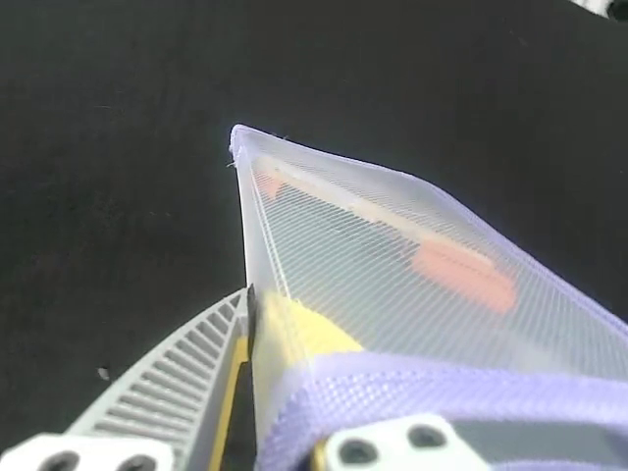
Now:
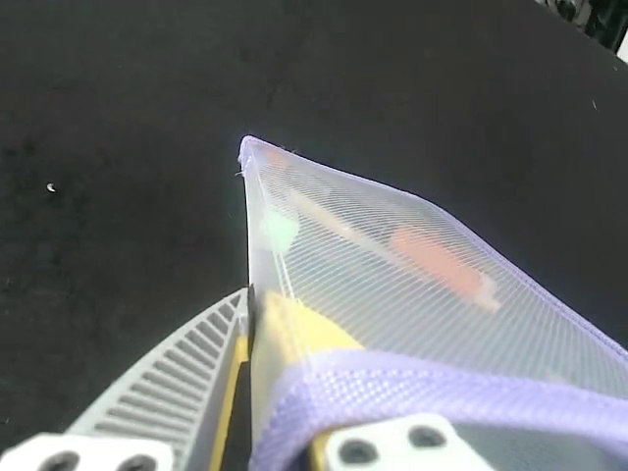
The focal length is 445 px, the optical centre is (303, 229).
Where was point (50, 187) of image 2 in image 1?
out of view
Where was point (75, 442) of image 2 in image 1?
on the gripper
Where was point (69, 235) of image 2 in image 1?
out of view
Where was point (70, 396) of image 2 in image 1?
[22, 421]
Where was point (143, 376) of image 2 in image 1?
on the gripper
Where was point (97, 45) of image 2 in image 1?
out of view
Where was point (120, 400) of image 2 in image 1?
on the gripper
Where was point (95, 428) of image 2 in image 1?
on the gripper
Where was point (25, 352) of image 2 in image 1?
out of view
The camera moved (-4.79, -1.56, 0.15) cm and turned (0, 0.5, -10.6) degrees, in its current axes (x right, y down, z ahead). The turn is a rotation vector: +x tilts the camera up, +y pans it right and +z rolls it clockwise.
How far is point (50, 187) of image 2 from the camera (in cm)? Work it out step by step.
Match in image 1: out of view, so can't triangulate
Depth by eye: about 24.8 cm
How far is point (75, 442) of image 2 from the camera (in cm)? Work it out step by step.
Match in image 1: it moves with the camera, so can't triangulate
Depth by eye: about 7.3 cm
